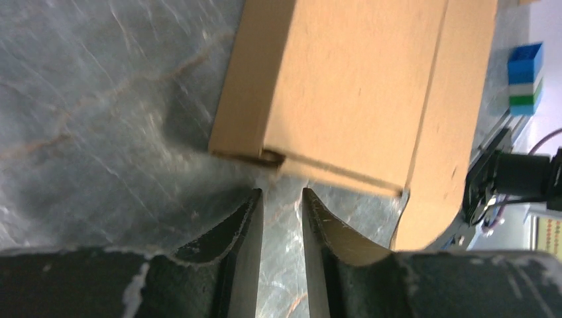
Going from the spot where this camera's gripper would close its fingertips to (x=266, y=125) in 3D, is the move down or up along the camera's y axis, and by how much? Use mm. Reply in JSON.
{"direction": "up", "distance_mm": 30}

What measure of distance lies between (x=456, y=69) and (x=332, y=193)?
0.117 meters

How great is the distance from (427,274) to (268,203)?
0.131 m

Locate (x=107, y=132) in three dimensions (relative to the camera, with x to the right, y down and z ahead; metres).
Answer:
(-0.066, -0.010, 0.106)

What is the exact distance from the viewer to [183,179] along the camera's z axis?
0.127m

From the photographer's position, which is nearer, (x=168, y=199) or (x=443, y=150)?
(x=168, y=199)

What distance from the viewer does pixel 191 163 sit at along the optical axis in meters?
0.128

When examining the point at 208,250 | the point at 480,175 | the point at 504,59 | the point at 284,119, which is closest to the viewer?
the point at 208,250

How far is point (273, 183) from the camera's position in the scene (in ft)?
0.526

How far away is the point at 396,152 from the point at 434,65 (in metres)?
0.062

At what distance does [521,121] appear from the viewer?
21.24 inches

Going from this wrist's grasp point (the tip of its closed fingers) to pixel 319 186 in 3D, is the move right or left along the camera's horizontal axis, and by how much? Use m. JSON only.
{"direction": "right", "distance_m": 0.024}

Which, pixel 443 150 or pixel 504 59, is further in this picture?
pixel 504 59

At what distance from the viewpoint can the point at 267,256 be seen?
163mm

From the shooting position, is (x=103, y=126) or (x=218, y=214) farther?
(x=218, y=214)

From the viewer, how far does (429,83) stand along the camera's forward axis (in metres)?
0.168

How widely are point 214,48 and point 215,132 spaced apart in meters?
0.038

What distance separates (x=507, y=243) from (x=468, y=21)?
0.552 metres

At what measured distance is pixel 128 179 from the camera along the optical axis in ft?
0.368

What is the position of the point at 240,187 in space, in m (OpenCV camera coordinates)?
(-0.023, 0.014, 0.147)

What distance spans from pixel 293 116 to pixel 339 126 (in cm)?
2.6

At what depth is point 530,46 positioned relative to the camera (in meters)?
0.455

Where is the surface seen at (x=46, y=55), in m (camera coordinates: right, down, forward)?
(-0.078, -0.034, 0.093)

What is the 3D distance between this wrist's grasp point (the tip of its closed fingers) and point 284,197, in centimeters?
1.8

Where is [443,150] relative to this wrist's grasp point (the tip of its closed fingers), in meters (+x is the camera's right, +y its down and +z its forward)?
(0.108, -0.025, 0.041)

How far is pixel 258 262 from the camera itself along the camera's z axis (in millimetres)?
123

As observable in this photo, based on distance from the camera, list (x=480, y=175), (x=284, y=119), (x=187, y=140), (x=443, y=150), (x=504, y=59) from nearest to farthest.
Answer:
(x=284, y=119) < (x=187, y=140) < (x=443, y=150) < (x=480, y=175) < (x=504, y=59)
